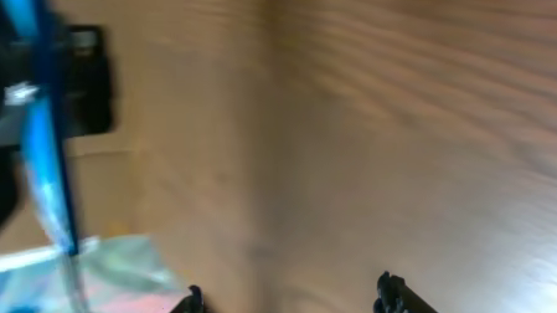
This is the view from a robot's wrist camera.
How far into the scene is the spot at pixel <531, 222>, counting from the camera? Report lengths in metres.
0.216 metres

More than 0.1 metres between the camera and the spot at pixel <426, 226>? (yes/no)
Yes

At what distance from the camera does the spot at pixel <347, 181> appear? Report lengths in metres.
0.337 metres

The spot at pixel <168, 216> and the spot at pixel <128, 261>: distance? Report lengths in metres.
0.354 metres

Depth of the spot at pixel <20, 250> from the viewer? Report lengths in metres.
0.942 metres

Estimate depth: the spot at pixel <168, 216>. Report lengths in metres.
0.766 metres

